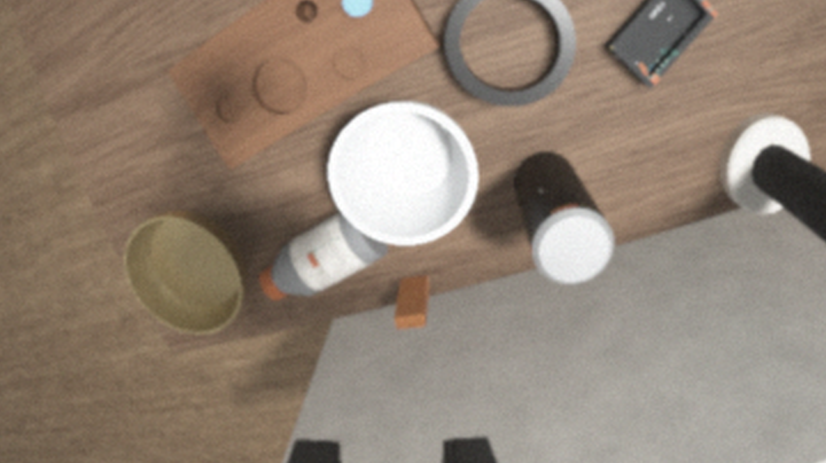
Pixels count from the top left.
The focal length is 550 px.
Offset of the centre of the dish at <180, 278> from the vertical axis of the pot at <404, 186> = 23.8 centimetres
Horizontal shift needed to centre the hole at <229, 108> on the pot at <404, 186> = 14.7 centimetres
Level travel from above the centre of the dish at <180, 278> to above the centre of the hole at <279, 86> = 20.9 centimetres
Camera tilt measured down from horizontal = 65°
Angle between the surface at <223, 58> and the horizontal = 0°
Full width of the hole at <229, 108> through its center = 2.4 centimetres
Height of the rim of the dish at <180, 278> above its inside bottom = 3.3 centimetres
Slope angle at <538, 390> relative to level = 90°
